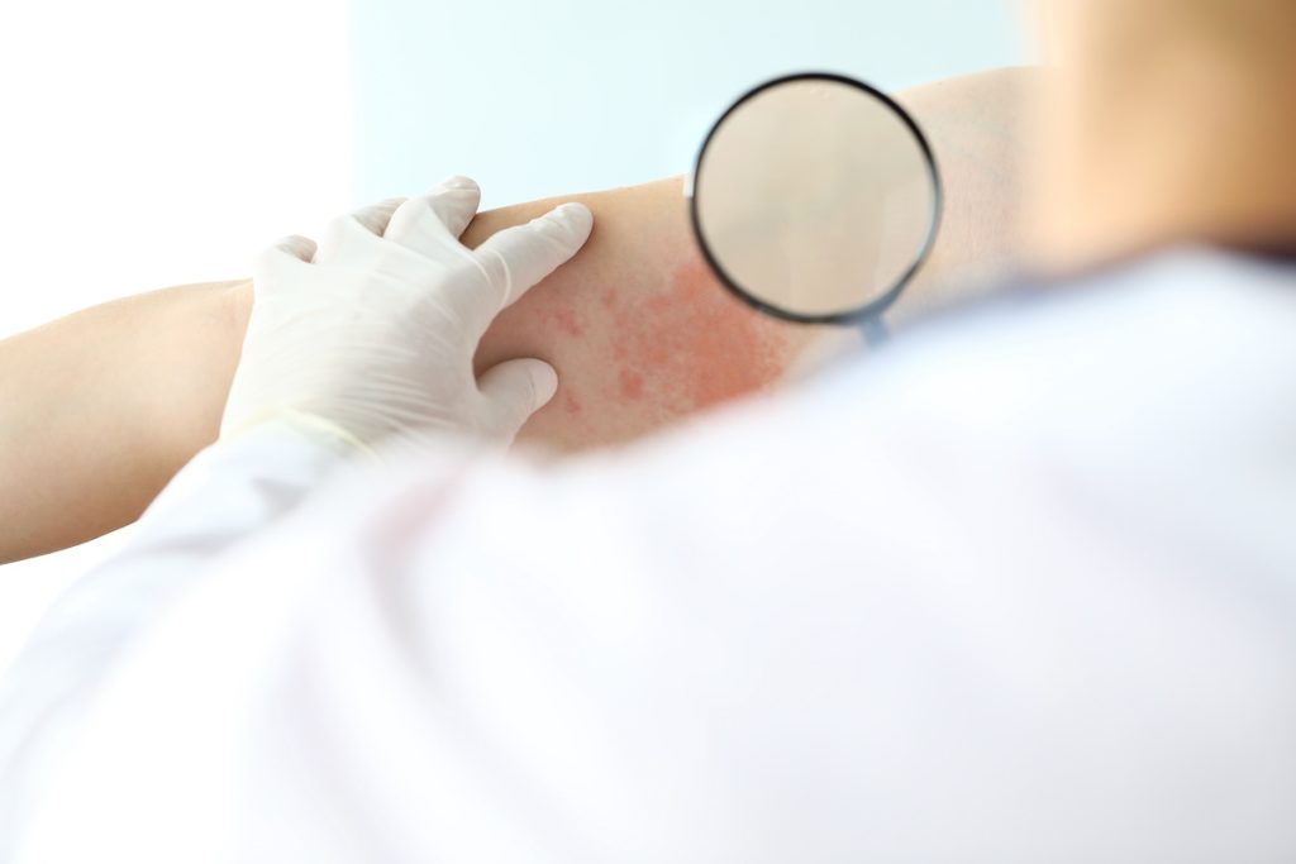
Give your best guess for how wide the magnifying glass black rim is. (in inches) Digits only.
3.1
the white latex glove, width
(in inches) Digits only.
3.6
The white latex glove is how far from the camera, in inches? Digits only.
23.8
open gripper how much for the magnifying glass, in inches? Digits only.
3.6
